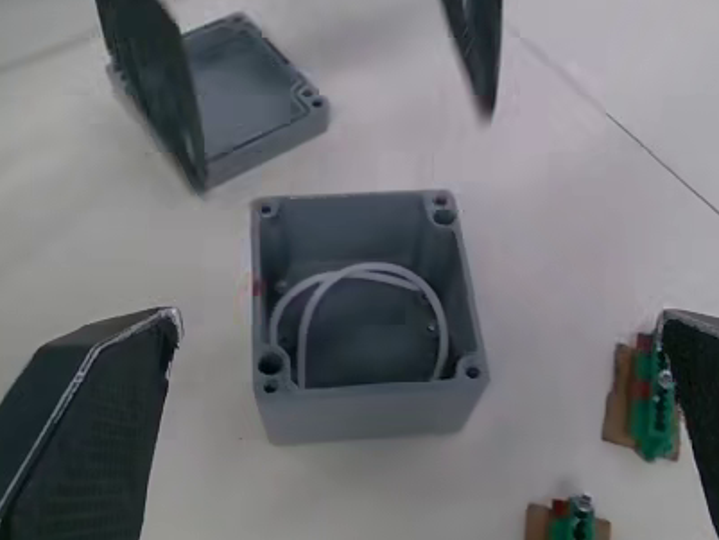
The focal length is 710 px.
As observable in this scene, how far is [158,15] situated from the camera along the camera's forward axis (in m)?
0.167

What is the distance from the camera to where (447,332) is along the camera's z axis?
23.1cm

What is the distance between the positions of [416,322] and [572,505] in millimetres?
81

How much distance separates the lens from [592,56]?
1.137 ft

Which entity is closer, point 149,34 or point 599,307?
point 149,34

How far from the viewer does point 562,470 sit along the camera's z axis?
235mm

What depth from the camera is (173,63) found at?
16.7 centimetres

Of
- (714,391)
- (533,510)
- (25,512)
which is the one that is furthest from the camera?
(533,510)

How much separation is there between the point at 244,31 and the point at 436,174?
0.119 meters

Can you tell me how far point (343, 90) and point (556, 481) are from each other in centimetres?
19.6

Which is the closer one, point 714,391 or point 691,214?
point 714,391

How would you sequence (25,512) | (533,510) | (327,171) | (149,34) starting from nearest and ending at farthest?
(25,512), (149,34), (533,510), (327,171)

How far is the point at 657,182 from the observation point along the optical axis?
0.303 m

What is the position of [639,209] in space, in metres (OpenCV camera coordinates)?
(0.118, -0.026, 0.295)

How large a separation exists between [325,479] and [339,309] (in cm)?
6.0

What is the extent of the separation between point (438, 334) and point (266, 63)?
6.40 inches

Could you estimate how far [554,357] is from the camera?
0.257 meters

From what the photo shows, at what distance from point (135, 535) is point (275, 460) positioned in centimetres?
15.2

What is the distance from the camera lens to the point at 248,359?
25.5cm

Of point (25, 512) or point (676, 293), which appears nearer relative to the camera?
point (25, 512)

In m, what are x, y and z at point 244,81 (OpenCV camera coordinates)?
(-0.052, -0.086, 0.326)

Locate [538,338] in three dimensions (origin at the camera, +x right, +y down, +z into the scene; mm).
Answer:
(67, 25, 261)

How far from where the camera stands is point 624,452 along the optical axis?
238 mm
